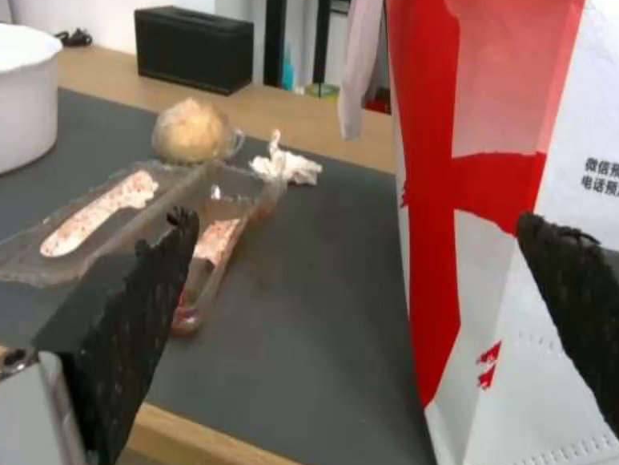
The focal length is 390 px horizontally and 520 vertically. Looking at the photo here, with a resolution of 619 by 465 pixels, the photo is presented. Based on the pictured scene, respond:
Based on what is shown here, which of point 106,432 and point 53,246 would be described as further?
point 53,246

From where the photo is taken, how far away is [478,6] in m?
0.174

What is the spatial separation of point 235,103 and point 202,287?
18.03 inches

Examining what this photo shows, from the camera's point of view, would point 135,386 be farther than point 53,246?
No

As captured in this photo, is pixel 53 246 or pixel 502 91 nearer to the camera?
pixel 502 91

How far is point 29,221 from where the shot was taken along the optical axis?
0.387 meters

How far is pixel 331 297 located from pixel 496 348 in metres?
0.187

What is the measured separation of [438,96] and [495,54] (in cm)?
3.5

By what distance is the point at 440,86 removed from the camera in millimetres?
200

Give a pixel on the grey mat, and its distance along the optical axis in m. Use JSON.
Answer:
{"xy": [303, 321], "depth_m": 0.336}

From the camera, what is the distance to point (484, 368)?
0.198 meters

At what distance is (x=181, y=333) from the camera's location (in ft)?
1.018

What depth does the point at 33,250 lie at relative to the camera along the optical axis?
1.174 feet

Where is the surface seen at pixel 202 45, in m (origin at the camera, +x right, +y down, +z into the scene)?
(-0.203, -0.265, 0.743)

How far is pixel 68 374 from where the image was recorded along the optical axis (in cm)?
7.1

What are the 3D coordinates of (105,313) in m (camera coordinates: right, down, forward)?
(-0.040, 0.012, 0.078)

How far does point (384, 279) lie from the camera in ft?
1.285

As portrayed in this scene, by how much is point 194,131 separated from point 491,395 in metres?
0.402
